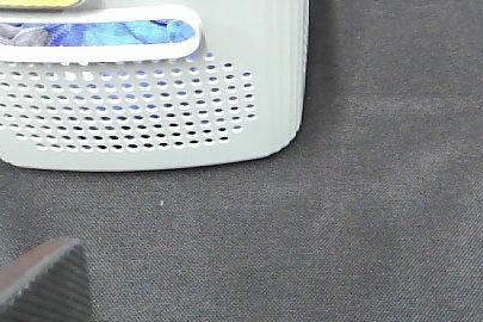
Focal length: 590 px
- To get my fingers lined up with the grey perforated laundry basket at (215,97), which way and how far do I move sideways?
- Left by 6.5 cm.
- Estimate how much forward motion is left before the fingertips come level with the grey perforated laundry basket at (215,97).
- Around 25.8 cm.
